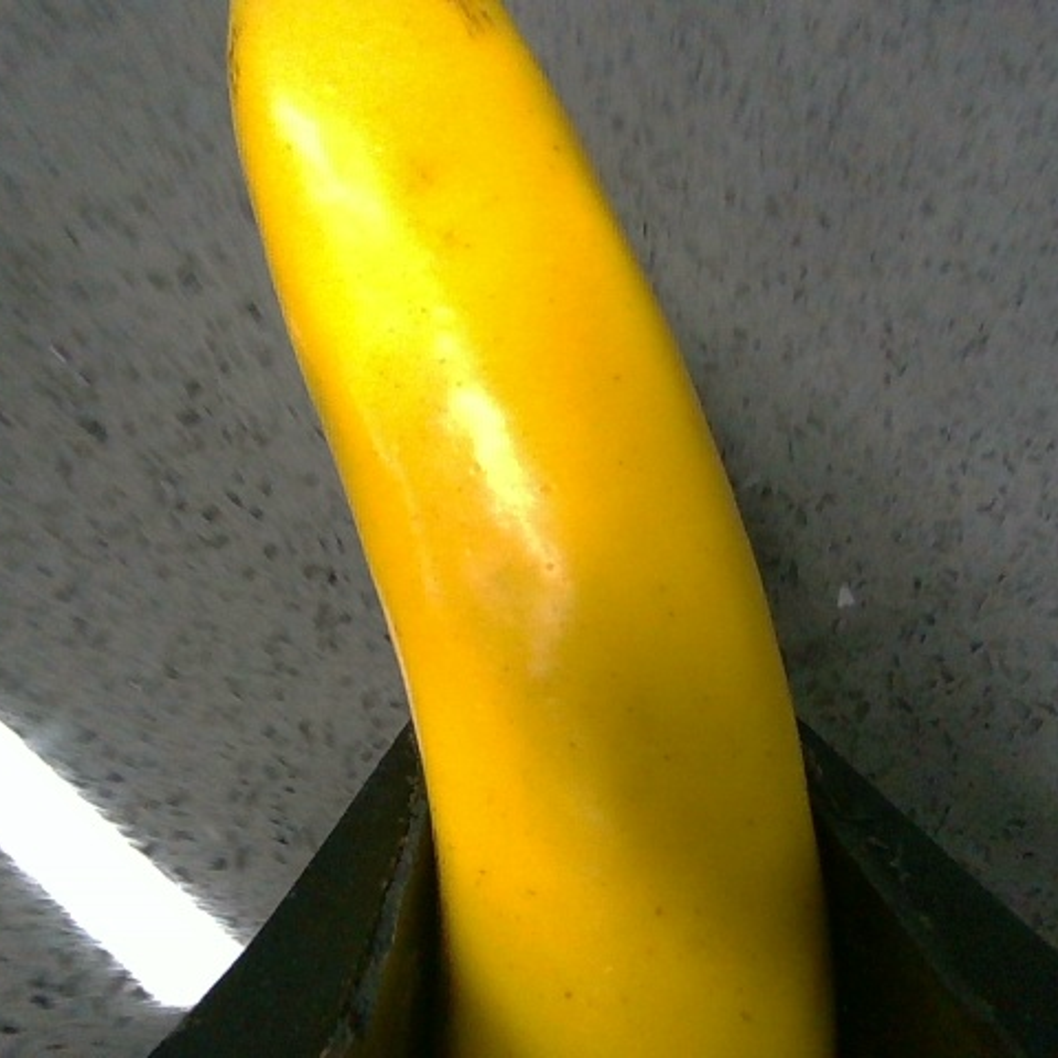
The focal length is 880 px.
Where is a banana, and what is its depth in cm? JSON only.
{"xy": [563, 560], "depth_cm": 6.9}
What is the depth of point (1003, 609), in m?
0.141
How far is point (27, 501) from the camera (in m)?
0.137
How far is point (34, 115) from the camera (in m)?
0.158
